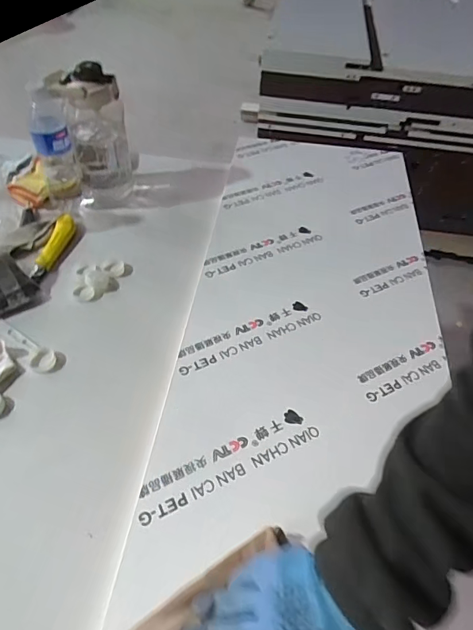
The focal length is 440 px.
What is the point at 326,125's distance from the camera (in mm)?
1933

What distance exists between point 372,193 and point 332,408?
0.534 meters

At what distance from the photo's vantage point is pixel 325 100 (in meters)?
1.847

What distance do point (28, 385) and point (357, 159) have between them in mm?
840

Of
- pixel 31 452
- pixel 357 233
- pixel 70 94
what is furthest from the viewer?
pixel 357 233

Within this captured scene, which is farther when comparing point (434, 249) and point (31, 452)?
point (434, 249)

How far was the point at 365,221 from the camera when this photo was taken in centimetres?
88.0

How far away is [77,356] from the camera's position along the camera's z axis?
2.136 ft

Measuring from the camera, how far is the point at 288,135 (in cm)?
197.0

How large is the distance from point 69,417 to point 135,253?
31.9 cm

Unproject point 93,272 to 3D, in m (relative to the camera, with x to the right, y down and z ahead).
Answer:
(-0.239, -0.071, 0.738)

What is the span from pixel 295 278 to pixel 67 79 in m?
0.521

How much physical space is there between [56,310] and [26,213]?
0.281 meters

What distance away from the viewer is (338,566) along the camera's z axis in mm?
323

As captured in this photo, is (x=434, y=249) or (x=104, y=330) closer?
(x=104, y=330)

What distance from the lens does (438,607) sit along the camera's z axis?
0.315 m

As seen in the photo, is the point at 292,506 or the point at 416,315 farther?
the point at 416,315

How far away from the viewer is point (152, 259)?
0.792 meters

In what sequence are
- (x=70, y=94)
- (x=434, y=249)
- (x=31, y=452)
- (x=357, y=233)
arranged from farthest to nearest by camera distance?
(x=434, y=249)
(x=357, y=233)
(x=70, y=94)
(x=31, y=452)

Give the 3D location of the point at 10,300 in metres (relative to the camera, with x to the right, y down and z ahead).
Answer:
(-0.355, -0.023, 0.694)

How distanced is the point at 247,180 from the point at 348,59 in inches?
44.26

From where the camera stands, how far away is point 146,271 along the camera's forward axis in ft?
2.541

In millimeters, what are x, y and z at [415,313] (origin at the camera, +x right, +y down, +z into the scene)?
(291, -2, 721)
